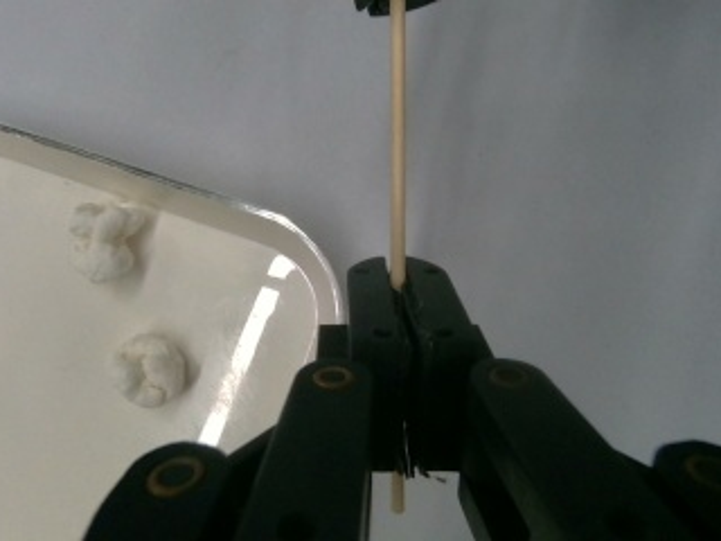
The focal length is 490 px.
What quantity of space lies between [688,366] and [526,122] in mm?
84

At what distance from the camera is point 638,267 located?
5.67 inches

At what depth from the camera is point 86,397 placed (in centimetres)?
14.7

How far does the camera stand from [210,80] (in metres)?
0.153

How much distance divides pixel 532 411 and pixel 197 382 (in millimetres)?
111

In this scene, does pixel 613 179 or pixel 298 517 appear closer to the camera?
pixel 298 517

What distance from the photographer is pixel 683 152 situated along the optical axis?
144 millimetres

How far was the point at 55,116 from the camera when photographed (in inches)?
6.09

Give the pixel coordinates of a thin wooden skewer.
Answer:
(397, 170)

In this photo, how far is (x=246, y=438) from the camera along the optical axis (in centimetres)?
14.5

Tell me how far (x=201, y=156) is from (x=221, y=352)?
6.1cm

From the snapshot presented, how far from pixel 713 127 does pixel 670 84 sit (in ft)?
0.057

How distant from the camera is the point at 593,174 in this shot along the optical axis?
0.478 feet

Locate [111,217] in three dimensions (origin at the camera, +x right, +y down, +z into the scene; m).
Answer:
(-0.070, -0.015, 0.135)

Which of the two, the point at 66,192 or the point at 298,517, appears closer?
the point at 298,517

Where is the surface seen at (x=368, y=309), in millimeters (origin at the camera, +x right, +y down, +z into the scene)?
(1, 7, 88)

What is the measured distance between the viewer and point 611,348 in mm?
143
